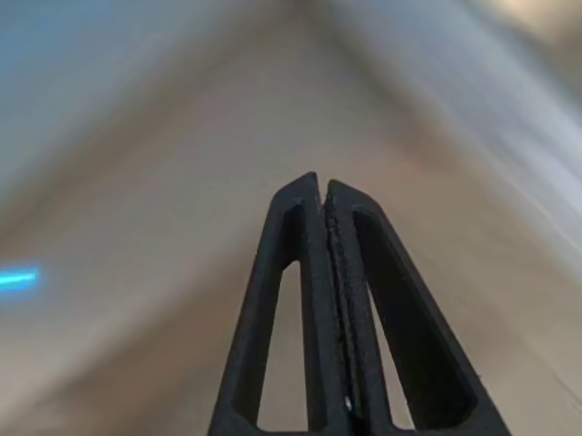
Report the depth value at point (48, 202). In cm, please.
40.5

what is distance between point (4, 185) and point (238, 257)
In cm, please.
13.3

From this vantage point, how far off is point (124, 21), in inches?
16.4

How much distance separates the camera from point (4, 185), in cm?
37.0

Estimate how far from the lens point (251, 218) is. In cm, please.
44.3

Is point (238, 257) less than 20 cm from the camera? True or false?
false

